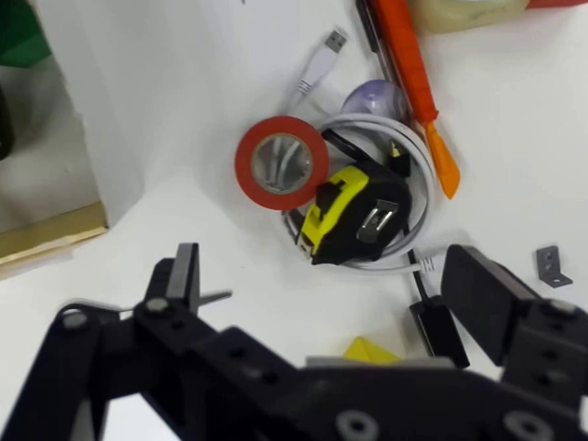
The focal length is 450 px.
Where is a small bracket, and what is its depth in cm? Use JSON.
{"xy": [552, 268], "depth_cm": 35.8}
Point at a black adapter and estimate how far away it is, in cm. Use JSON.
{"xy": [440, 332], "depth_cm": 36.2}
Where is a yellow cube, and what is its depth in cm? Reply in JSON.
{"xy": [367, 350], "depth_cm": 35.9}
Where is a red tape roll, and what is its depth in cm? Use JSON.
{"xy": [247, 171], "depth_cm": 31.8}
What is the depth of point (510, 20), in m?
0.318
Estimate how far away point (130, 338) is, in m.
0.110
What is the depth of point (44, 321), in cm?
37.9
